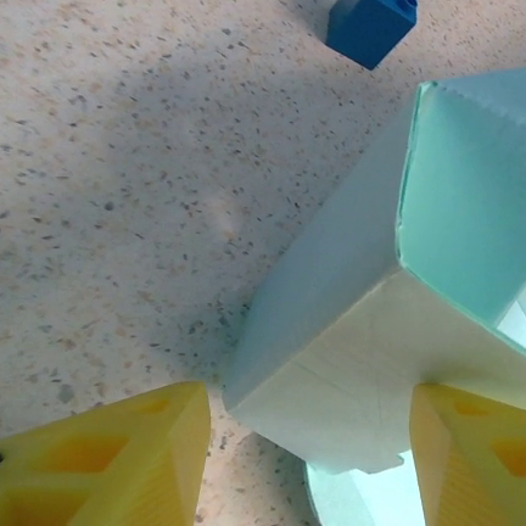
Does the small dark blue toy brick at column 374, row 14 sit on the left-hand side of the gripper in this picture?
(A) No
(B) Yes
(A) No
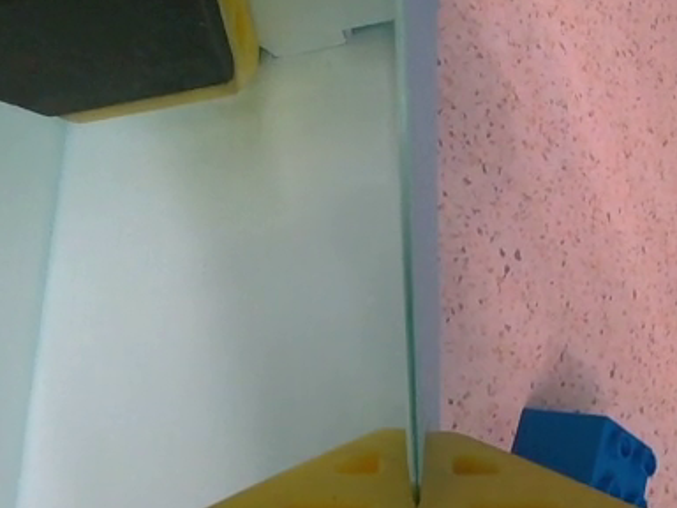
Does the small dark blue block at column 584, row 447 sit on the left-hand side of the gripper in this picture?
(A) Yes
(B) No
(B) No
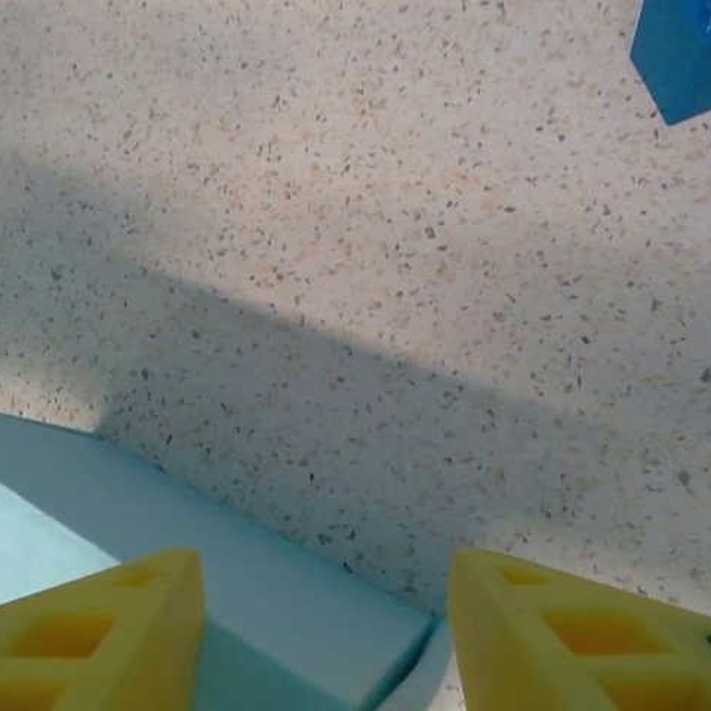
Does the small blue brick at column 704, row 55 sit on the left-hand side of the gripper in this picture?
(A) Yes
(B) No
(B) No
